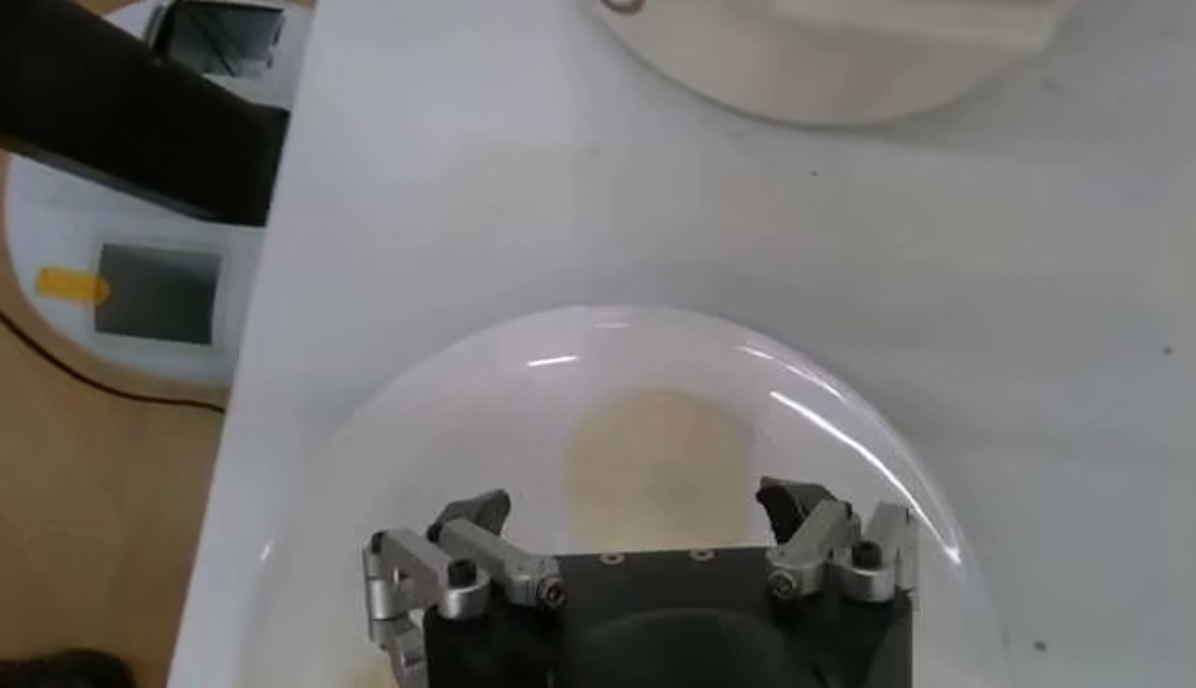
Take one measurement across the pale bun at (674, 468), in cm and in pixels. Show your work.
Real span: about 8.5 cm
Edge pixels: (564, 474), (751, 465)
Apparent span = sqrt((751 - 564)^2 + (474 - 465)^2) = 187 px
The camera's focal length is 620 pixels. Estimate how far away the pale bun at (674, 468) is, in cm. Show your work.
Distance from the camera = focal length * real span / apparent span = 620 * 8.5 / 187 = 28.2 cm
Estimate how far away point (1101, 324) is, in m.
0.305
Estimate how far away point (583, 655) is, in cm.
12.7
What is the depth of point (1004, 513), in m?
0.290
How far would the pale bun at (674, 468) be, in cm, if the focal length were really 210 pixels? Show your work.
Distance from the camera = focal length * real span / apparent span = 210 * 8.5 / 187 = 9.5 cm
